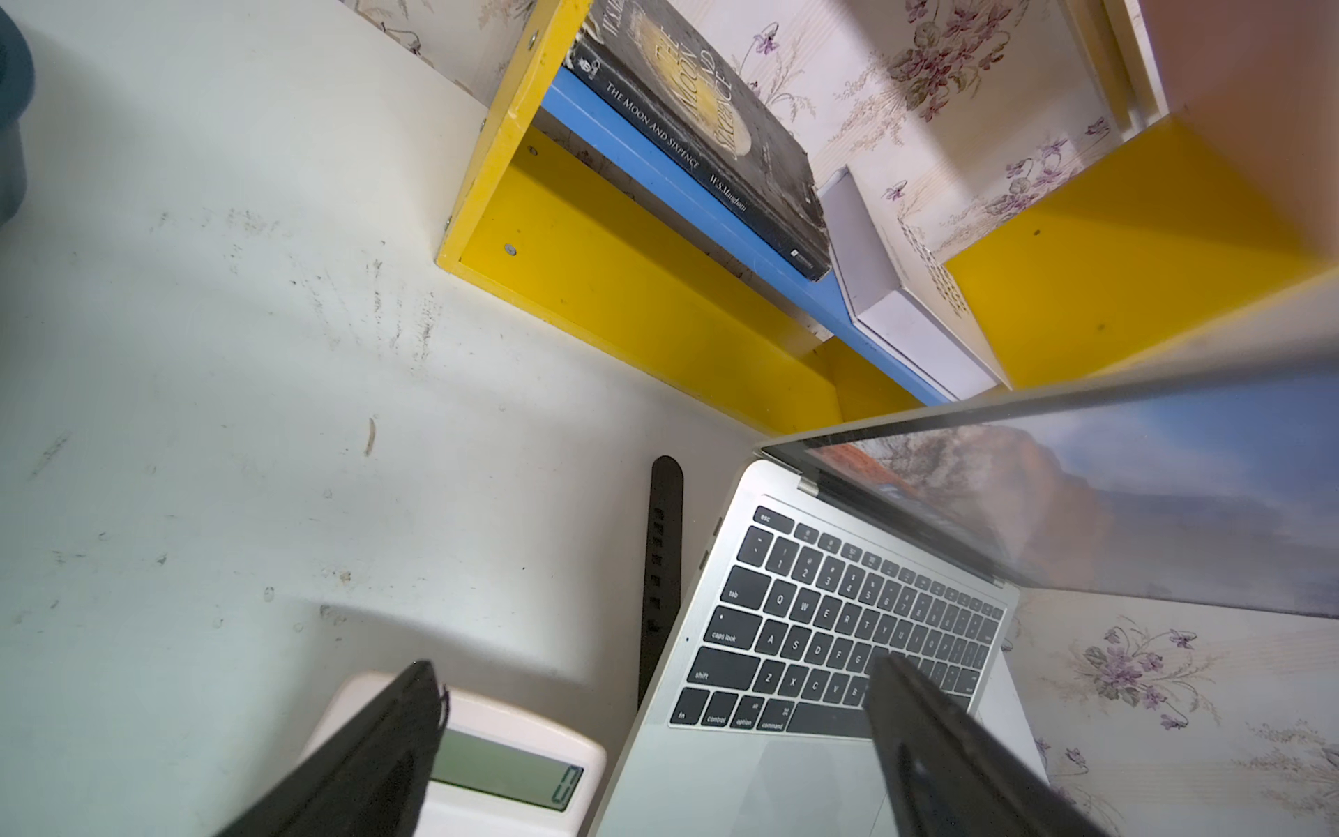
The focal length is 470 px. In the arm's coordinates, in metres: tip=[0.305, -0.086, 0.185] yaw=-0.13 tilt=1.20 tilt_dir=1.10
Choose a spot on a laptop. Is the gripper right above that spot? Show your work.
Laptop: at (1211, 443)
Spot straight below the gripper: (398, 721)
Offset right in the image: about 0.099 m
Offset up in the image: about 0.047 m
Image right, in the arm's axes = (cos(yaw), sin(yaw)) = (cos(-0.13), sin(-0.13)) = (0.992, -0.130)
Image up, in the arm's axes = (-sin(yaw), cos(yaw)) = (0.130, 0.992)
Move = offset right * image right + offset up * image up = 0.099 * (0.992, -0.130) + 0.047 * (0.130, 0.992) = (0.104, 0.034) m
Target = tip + move = (0.305, -0.086) + (0.104, 0.034) = (0.409, -0.052) m
Distance to move = sqrt(0.104^2 + 0.034^2) = 0.109 m
Lined up (within 0.02 m)? 0.109 >= 0.02, so no
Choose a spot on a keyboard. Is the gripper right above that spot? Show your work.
Keyboard: at (820, 608)
Spot straight below the gripper: (398, 721)
Offset right in the image: about 0.151 m
Offset up in the image: about 0.046 m
Image right, in the arm's axes = (cos(yaw), sin(yaw)) = (cos(-0.13), sin(-0.13)) = (0.992, -0.130)
Image up, in the arm's axes = (-sin(yaw), cos(yaw)) = (0.130, 0.992)
Move = offset right * image right + offset up * image up = 0.151 * (0.992, -0.130) + 0.046 * (0.130, 0.992) = (0.156, 0.026) m
Target = tip + move = (0.305, -0.086) + (0.156, 0.026) = (0.461, -0.060) m
Distance to move = sqrt(0.156^2 + 0.026^2) = 0.158 m
Lined up (within 0.02 m)? 0.158 >= 0.02, so no
